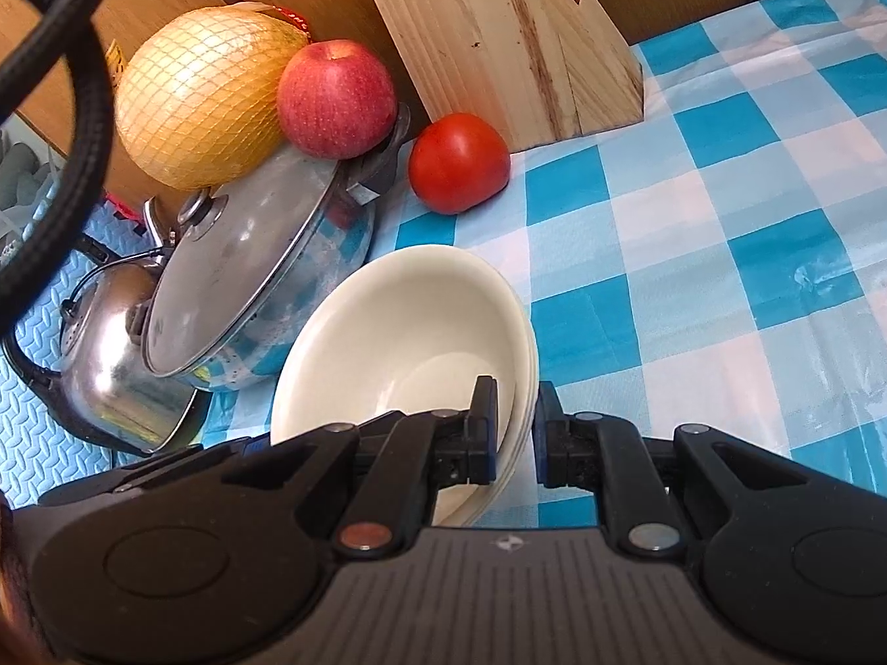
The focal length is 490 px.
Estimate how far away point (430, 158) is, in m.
0.318
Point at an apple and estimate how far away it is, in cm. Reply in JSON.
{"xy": [338, 106], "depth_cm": 27.9}
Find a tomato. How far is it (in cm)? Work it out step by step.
Pixel: (458, 160)
Opposite edges: (411, 185), (503, 139)
Size in pixels = sqrt((503 - 411)**2 + (185 - 139)**2) = 103 px
Real size ~ 7.1 cm
Depth = focal length * real size / size in pixels = 490 * 7.1 / 103 = 33.8 cm
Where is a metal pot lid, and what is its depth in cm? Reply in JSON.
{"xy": [239, 231], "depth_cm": 31.2}
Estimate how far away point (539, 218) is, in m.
0.315
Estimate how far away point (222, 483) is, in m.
0.064
